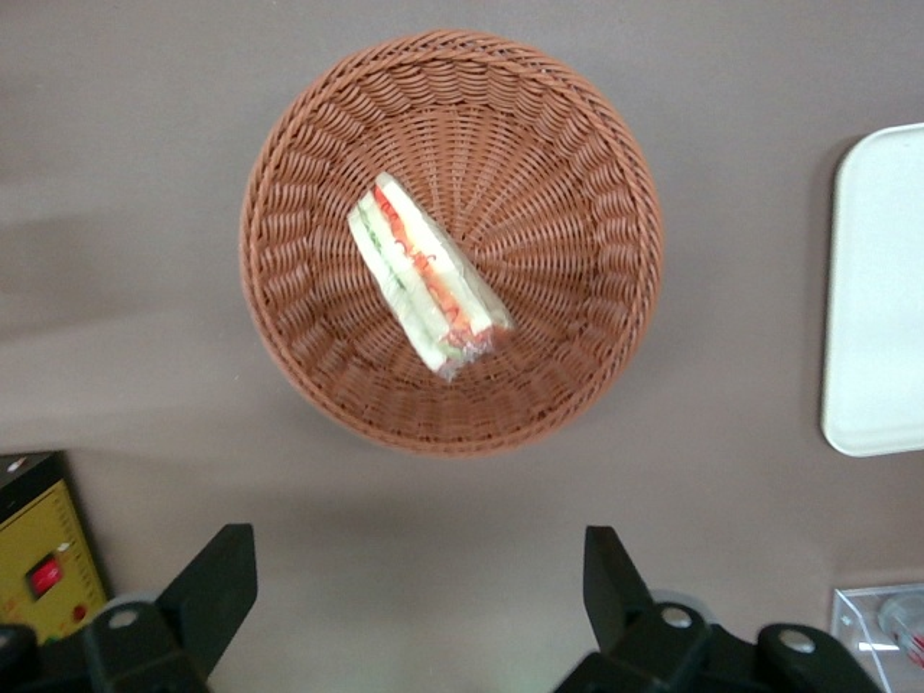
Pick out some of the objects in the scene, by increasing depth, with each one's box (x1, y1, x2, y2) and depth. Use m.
wrapped sandwich: [348, 173, 513, 380], 0.334 m
brown wicker basket: [241, 32, 661, 456], 0.406 m
yellow black box: [0, 452, 108, 642], 0.470 m
white tray: [823, 124, 924, 456], 0.474 m
clear plastic container: [832, 583, 924, 693], 0.538 m

